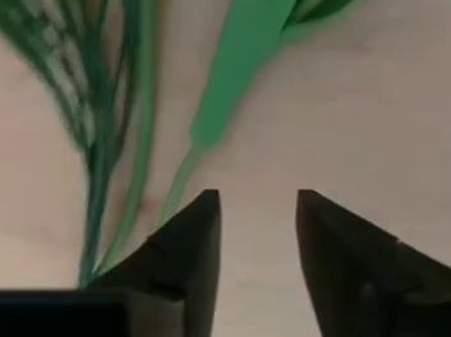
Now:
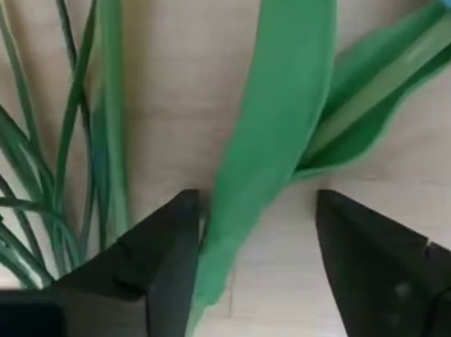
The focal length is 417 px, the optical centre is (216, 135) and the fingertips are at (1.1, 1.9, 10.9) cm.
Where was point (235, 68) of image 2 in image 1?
out of view
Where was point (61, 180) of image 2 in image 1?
[99, 32]
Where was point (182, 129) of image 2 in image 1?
out of view
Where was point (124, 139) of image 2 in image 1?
[154, 4]
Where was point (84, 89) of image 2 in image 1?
out of view
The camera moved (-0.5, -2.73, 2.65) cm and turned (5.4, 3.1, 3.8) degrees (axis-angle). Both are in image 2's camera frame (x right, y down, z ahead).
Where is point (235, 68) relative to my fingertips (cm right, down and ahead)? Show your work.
Match in image 1: out of view, so can't triangulate
Depth ≈ 9.4 cm
Right of the camera = (x − centre x) × depth ÷ focal length = (235 − 216) × 9.4 ÷ 417 = 0.4 cm
Down from the camera = (y − centre y) × depth ÷ focal length = (68 − 135) × 9.4 ÷ 417 = -1.5 cm
From the fingertips = (right, down, depth) − fingertips = (0.4, -1.5, 9.4) − (1.1, 1.9, 10.9) = (-0.7, -3.4, -1.5) cm
Between the fingers? no
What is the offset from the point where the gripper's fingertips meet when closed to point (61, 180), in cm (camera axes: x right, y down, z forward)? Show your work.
Match in image 1: (99, 32)
Lens distortion: small
Without the rotation = (99, 32) rotated by (-5.4, -3.1, -3.8) degrees = (71, 80)
Disparity in y = 80 − 180 = -100 px
Pixels from centre = 80 − 135 = -55 px
Depth = (focal length × move down − pixels from centre × move ahead) ÷ disparity = (417 × (-2.73) − (-55) × 2.65) ÷ (-100) = (-1138.41 − (-145.75)) ÷ (-100) = -992.66 ÷ (-100) = 9.9 cm
Right of the camera = (x − centre x) × depth ÷ focal length = (61 − 216) × 9.9 ÷ 417 = -3.7 cm
Down from the camera = (y − centre y) × depth ÷ focal length = (180 − 135) × 9.9 ÷ 417 = 1.1 cm
From the fingertips = (right, down, depth) − fingertips = (-3.7, 1.1, 9.9) − (1.1, 1.9, 10.9) = (-4.8, -0.8, -1.0) cm
Between the fingers? maybe
